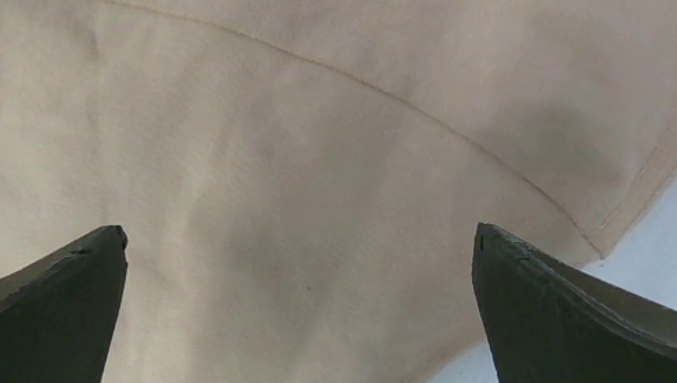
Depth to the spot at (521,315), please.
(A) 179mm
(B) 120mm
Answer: B
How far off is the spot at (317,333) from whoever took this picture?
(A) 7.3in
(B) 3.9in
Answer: A
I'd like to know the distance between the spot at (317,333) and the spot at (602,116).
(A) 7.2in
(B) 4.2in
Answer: B
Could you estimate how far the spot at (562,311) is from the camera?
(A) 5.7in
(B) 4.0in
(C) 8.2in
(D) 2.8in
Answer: B
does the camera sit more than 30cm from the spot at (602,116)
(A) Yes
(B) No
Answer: B
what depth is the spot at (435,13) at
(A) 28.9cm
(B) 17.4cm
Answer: B
